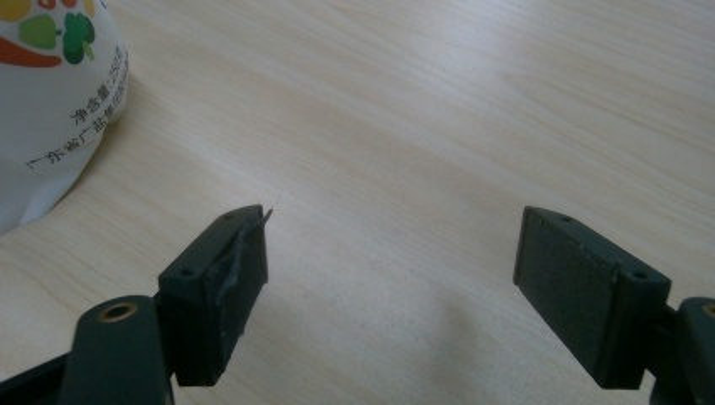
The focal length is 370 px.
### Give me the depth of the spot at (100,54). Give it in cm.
11.9 centimeters.

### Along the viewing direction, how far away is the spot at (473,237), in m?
0.138 meters.

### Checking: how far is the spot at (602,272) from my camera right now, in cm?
6.7 centimeters.

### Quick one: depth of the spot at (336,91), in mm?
170 millimeters.

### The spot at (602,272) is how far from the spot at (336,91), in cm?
13.3 centimeters.

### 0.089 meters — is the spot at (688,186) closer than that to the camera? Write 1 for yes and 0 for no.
0

